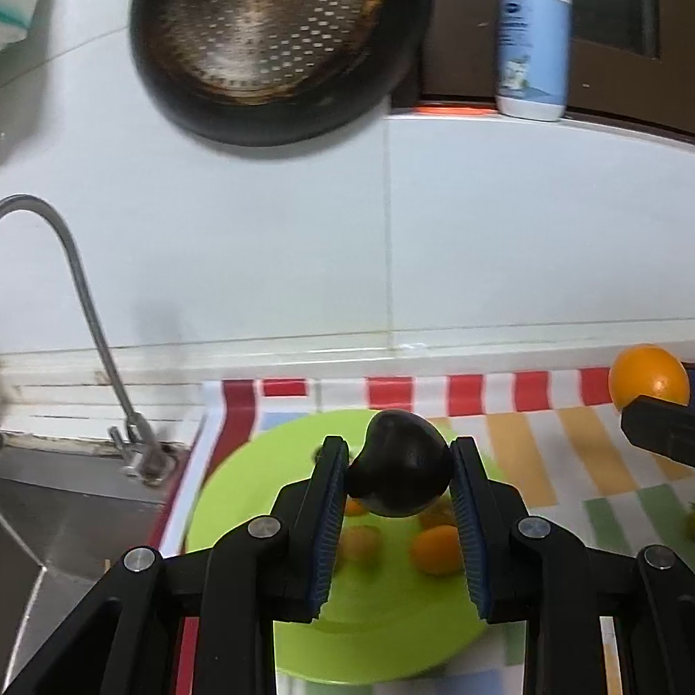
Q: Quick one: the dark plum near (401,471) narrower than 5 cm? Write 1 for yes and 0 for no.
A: 1
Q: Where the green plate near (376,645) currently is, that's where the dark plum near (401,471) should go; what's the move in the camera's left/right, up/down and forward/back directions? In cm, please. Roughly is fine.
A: left by 1, down by 13, forward by 8
